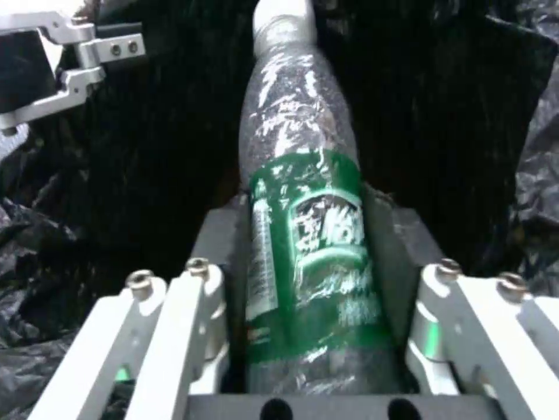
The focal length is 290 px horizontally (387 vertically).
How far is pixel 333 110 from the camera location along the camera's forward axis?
0.379ft

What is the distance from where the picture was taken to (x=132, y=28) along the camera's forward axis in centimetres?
18.7

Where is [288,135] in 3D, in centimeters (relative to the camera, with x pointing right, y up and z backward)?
(0.3, 2.1, -10.8)

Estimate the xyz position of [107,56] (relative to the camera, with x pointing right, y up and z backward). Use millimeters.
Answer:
(-110, 73, -179)

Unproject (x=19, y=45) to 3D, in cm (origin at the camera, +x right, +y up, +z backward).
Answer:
(-14.2, 6.7, -15.3)

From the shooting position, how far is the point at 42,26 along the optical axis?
0.160 meters

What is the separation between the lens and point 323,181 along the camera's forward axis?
102 mm

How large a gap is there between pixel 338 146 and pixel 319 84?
0.025 meters

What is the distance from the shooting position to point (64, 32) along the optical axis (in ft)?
0.535

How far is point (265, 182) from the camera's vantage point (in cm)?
10.6

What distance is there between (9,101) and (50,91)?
19 mm

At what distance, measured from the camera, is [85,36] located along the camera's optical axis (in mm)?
169

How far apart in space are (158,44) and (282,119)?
14.8 centimetres

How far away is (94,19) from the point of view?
179 mm

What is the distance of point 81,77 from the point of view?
0.563 feet

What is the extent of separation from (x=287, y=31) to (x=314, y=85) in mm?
34
